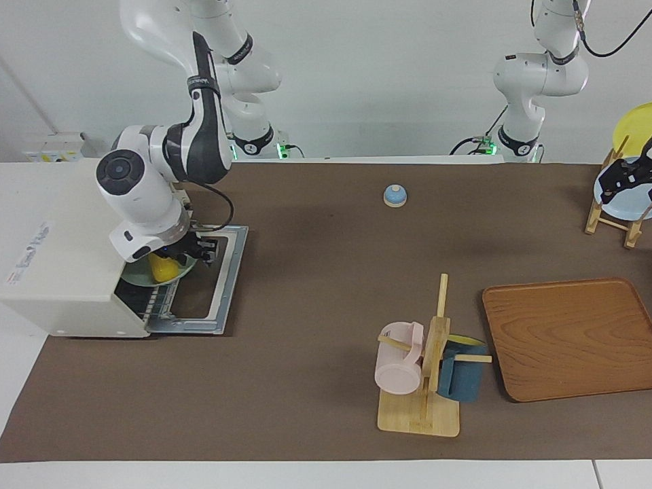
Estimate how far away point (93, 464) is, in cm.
77.0
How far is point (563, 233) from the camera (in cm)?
110.0
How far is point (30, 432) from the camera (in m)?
0.794
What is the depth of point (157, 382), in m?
0.862
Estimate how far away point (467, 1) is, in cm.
147.5
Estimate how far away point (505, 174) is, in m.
1.222
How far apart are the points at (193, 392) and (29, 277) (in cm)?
36.5
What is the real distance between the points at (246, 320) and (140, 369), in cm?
23.0
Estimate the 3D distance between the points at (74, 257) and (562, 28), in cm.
116.1
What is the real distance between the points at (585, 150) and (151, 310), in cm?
198.2
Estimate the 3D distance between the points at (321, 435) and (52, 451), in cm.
49.7
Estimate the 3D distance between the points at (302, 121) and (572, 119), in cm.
123.2
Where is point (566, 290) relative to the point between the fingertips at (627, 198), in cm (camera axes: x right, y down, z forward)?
-1.8, 19.4, 22.3
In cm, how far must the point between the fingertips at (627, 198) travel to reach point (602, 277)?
30.6
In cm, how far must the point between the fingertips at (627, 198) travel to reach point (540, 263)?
30.8
